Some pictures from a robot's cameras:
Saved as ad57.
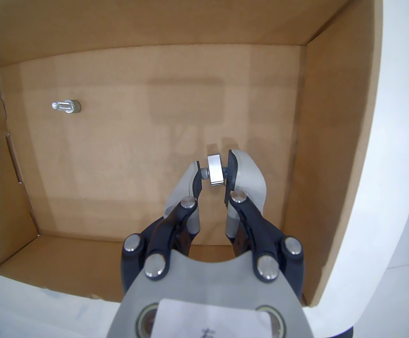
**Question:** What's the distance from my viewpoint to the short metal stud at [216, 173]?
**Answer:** 11.9 centimetres

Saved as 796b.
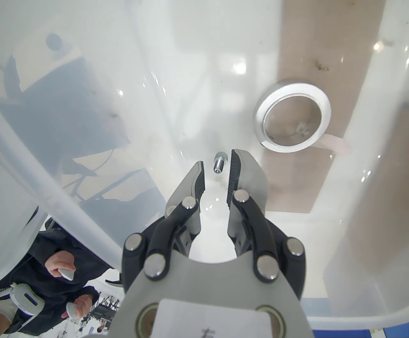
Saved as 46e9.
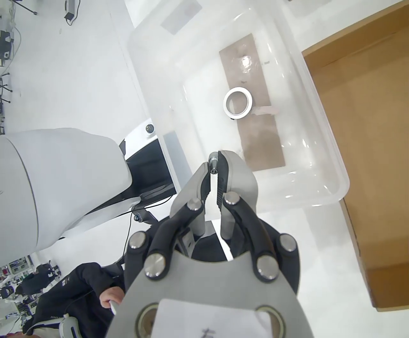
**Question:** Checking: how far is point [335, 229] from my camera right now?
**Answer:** 22.8 centimetres

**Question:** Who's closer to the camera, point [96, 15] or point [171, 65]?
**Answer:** point [171, 65]

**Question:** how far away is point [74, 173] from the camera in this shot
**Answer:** 26.4 centimetres

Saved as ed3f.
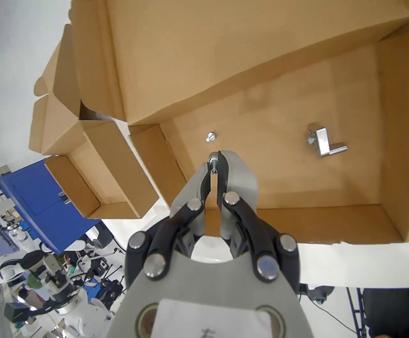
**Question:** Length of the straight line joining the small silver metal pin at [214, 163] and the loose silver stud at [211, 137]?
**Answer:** 11.3 centimetres

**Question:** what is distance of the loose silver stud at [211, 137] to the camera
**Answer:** 23.3 centimetres

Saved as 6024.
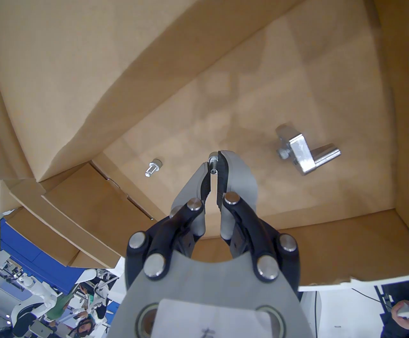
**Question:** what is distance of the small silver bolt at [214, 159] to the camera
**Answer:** 12.6 centimetres

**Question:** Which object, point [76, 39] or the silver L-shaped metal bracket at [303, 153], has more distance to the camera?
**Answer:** the silver L-shaped metal bracket at [303, 153]

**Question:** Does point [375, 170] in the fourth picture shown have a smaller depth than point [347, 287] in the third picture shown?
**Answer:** yes

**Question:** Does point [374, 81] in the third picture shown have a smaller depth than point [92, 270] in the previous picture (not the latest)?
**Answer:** yes

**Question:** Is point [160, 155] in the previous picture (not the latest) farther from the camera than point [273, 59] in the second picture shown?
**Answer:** yes

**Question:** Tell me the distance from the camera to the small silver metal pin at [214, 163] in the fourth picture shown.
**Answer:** 12.7 centimetres

